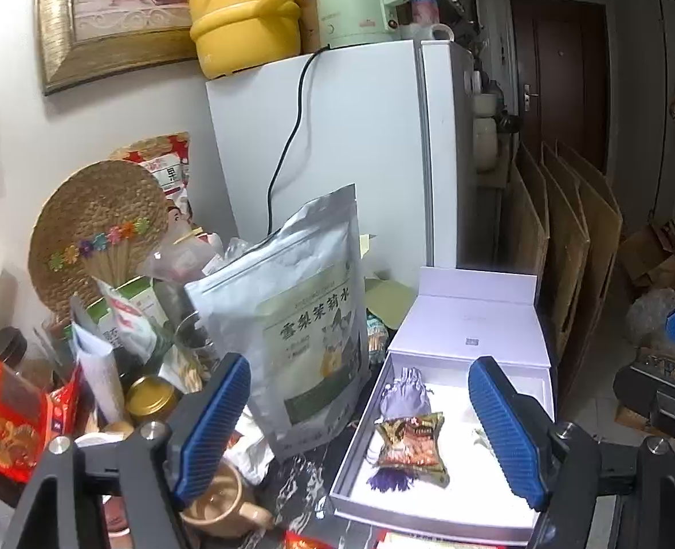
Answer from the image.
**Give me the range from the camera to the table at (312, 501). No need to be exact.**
345 mm

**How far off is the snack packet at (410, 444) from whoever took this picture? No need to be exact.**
346 mm

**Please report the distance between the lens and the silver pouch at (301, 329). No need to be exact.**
336 mm

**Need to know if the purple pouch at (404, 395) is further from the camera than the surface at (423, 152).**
no

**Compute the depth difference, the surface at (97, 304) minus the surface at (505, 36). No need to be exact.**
-1794 mm

